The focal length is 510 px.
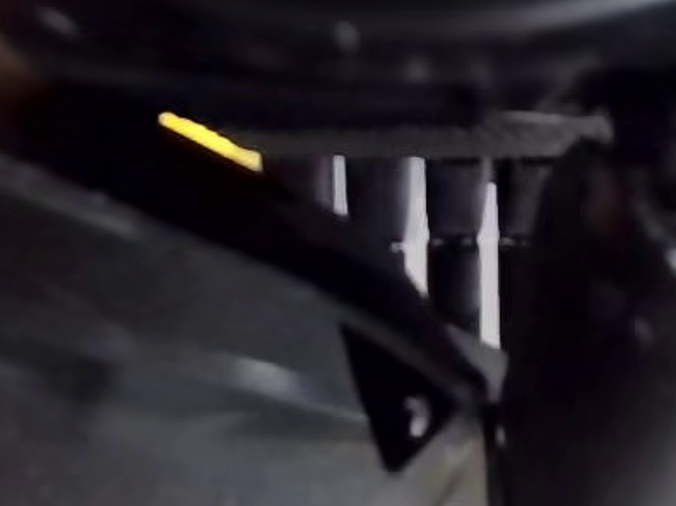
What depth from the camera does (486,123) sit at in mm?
62

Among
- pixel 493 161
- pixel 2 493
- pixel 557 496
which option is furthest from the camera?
pixel 493 161

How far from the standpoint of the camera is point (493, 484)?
7.4 cm

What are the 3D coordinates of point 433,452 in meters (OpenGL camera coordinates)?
(0.016, -0.034, -0.085)

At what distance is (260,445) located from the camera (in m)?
0.083

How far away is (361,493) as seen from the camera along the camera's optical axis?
87mm

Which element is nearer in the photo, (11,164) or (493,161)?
(11,164)

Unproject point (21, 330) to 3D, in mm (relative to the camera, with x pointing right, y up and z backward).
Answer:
(-38, -10, -72)

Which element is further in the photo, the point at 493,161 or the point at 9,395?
the point at 493,161

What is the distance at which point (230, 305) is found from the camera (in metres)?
0.075

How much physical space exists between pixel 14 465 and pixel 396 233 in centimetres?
8.7

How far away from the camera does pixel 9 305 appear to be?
2.77 inches

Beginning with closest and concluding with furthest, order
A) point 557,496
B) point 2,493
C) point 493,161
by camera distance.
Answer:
point 557,496, point 2,493, point 493,161

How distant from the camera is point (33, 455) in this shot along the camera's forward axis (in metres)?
0.077

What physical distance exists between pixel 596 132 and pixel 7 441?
8.4 cm

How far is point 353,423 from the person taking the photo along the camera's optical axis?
8.3 cm

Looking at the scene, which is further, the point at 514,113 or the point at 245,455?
the point at 245,455

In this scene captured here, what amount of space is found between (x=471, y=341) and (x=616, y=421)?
4.3 centimetres

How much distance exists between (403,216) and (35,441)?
0.086 m

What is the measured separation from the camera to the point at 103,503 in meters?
0.080

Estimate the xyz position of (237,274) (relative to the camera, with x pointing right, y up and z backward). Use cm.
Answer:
(-1.3, -0.3, -7.3)

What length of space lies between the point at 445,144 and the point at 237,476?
61 mm
